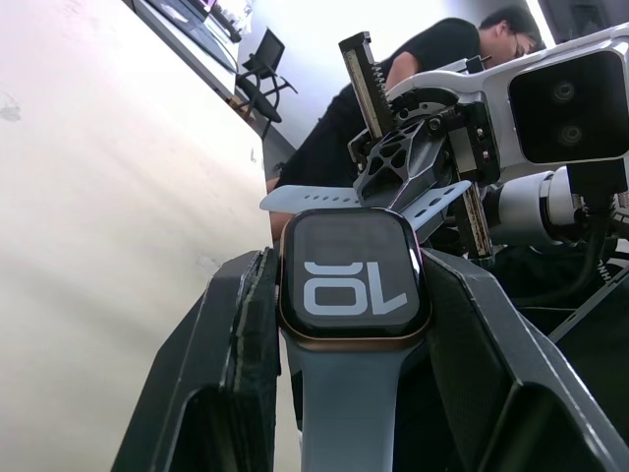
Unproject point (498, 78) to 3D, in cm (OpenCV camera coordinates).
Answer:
(7.8, -6.6, 16.2)

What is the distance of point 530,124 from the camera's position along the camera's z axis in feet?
0.515

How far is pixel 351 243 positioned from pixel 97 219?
0.679ft

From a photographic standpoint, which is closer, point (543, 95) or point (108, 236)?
point (543, 95)

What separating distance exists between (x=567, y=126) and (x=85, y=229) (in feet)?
0.824

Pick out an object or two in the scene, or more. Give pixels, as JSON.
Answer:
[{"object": "dark chair", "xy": [257, 69]}, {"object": "person", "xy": [339, 129]}]

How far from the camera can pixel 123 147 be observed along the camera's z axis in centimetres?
32.4

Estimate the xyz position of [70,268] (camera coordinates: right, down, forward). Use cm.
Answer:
(-12.9, 1.8, 20.3)

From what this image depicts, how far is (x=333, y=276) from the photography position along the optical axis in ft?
0.292

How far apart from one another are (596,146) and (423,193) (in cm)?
6.9

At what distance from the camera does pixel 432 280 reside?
0.289 ft

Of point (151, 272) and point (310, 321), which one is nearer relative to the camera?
point (310, 321)

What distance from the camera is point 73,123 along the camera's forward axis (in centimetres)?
29.0

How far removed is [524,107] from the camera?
6.13 inches

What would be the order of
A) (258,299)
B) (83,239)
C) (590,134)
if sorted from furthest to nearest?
(83,239), (590,134), (258,299)

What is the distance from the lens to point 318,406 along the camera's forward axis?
0.090 meters

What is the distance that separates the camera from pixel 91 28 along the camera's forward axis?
42.8cm

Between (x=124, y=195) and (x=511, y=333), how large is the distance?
0.928ft
